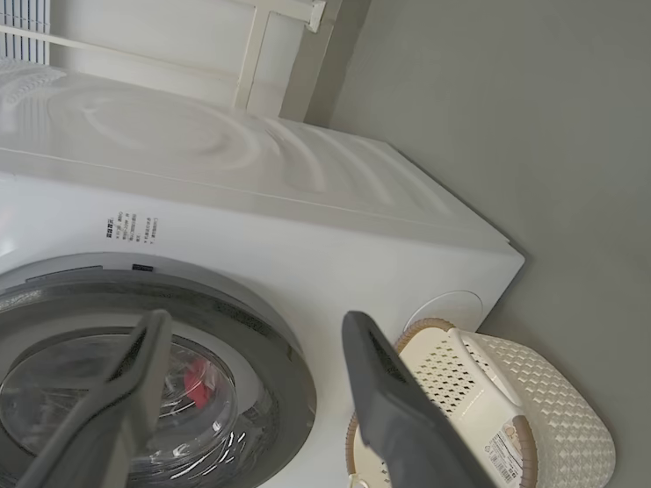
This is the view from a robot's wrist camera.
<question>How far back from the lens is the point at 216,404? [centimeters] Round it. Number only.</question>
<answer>63</answer>
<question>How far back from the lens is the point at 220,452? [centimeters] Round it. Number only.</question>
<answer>59</answer>
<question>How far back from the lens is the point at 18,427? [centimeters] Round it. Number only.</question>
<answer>48</answer>
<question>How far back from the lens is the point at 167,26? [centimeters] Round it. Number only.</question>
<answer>126</answer>
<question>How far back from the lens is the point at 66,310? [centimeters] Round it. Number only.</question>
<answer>37</answer>
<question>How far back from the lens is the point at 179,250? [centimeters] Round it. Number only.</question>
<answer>43</answer>
